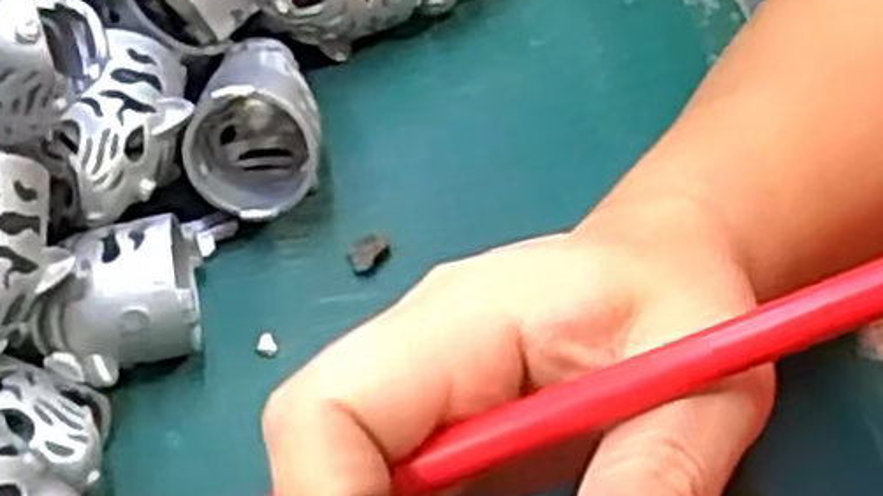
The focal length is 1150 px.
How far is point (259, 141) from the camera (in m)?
0.33
